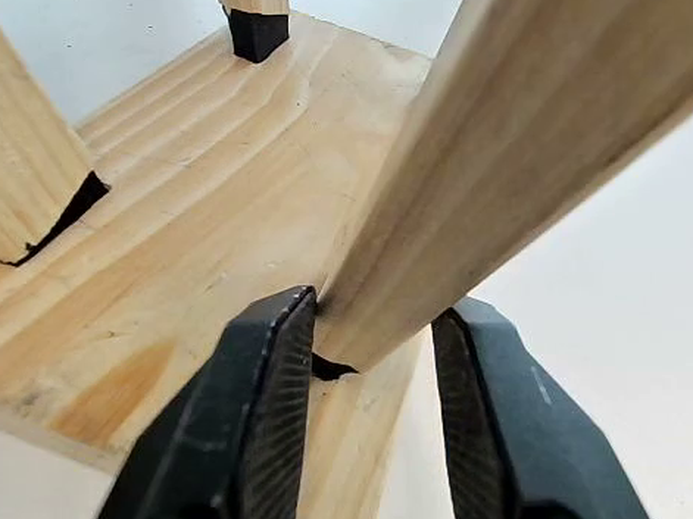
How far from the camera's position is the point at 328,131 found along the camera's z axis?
20.7 cm

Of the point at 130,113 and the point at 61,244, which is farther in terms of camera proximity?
the point at 130,113

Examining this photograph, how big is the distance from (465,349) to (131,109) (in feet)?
0.62

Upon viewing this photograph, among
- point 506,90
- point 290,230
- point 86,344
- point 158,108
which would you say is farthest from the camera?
point 158,108

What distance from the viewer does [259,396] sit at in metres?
0.06

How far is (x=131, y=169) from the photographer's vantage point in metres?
0.17

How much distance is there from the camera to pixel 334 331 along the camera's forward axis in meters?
0.10

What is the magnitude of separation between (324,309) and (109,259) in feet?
0.26

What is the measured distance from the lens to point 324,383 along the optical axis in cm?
12.3

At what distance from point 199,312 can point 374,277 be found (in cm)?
7.3

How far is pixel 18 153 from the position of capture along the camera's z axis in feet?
0.41

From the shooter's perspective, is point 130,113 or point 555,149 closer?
point 555,149

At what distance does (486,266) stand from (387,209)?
1.7 centimetres

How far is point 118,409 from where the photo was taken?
0.11 metres

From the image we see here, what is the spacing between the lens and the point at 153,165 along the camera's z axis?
174mm

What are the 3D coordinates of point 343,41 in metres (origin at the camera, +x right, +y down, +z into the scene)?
(-0.001, -0.127, 0.269)

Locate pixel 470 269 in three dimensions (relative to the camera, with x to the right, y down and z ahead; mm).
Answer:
(19, 2, 66)

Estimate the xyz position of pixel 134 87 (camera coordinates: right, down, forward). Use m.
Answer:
(-0.096, -0.078, 0.213)

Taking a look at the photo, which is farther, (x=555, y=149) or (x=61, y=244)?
(x=61, y=244)

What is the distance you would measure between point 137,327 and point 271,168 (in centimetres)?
8.4

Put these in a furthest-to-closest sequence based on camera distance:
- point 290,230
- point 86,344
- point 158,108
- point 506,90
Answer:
point 158,108, point 290,230, point 86,344, point 506,90

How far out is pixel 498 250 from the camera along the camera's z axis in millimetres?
61

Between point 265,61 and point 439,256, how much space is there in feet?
0.69
